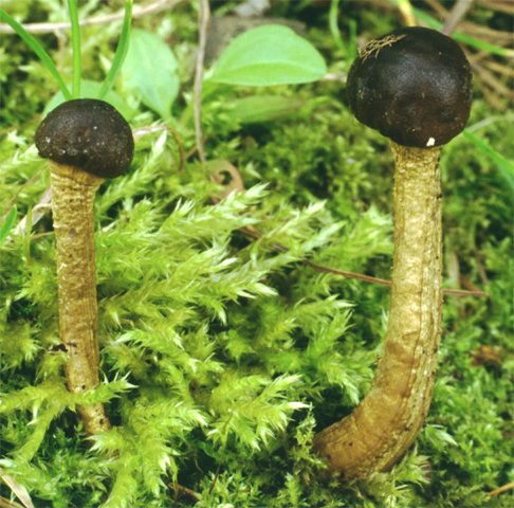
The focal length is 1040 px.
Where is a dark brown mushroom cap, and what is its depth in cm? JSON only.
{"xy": [411, 87], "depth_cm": 10.4}
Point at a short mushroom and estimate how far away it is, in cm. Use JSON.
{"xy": [416, 129], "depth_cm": 10.5}
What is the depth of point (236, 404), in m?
0.12
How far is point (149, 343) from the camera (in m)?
0.12
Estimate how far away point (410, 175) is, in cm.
11.0
